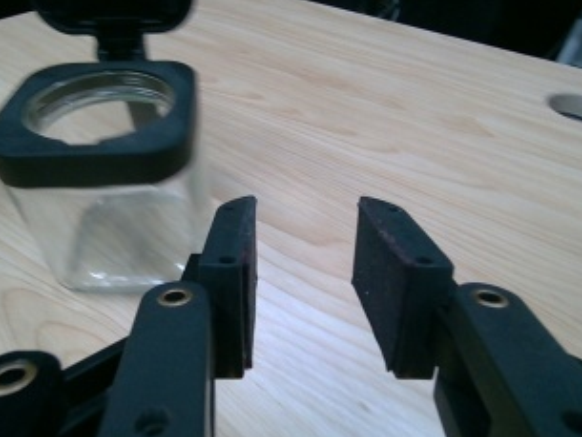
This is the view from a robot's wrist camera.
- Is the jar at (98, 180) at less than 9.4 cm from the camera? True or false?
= False.
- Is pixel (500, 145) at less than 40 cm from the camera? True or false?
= True.
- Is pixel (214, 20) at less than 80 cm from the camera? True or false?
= True.
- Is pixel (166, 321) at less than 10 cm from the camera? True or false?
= True.
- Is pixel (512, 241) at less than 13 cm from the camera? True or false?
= False.
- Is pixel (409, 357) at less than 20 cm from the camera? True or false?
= True.
